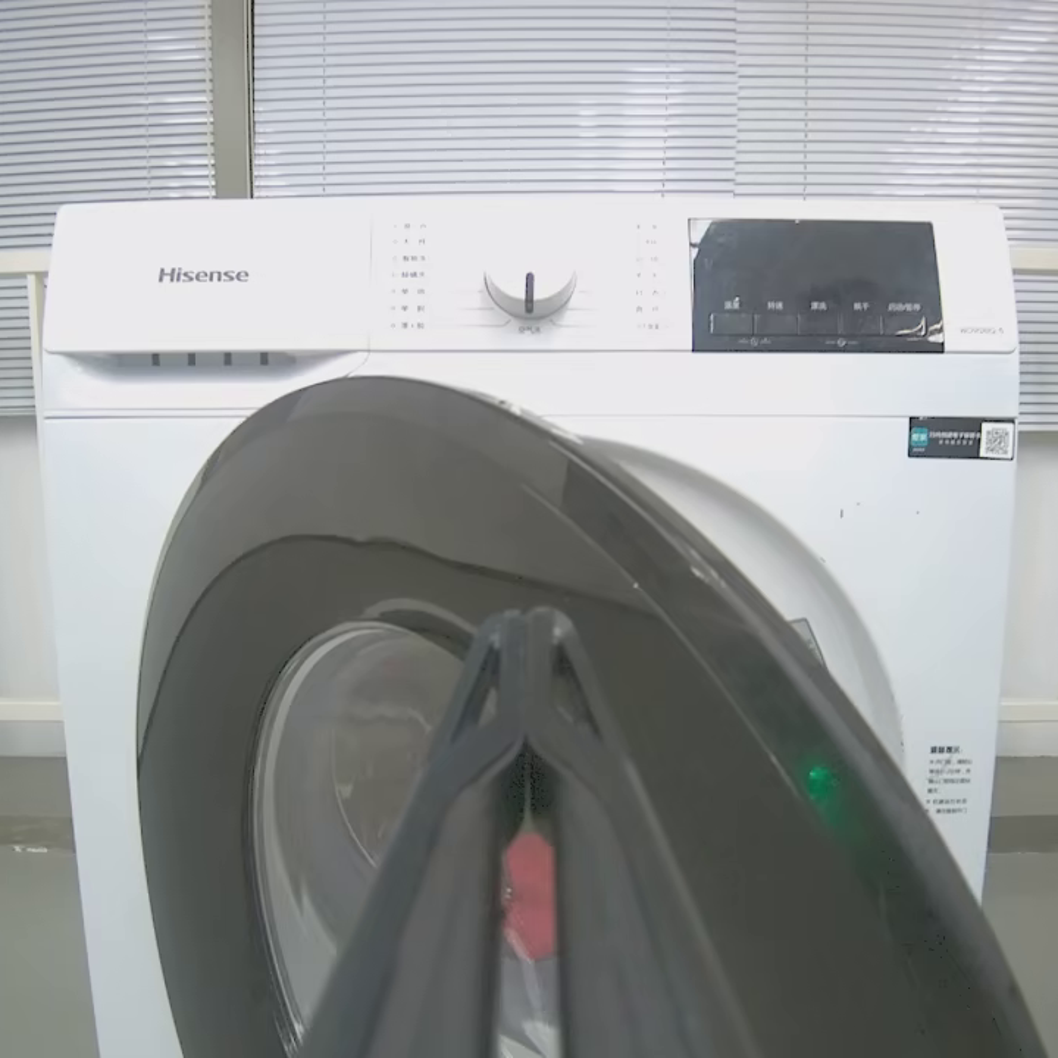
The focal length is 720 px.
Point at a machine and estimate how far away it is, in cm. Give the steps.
Position in the image: (600, 423)
Edge pixels: (56, 629), (1002, 623)
Size in the image = sqrt((1002 - 56)**2 + (629 - 623)**2) = 946 px
True size ~ 59.1 cm
Depth = focal length * true size / size in the image = 720 * 59.1 / 946 = 45.0 cm
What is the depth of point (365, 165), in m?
1.200
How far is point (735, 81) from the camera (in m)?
1.195
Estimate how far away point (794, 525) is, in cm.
43.2
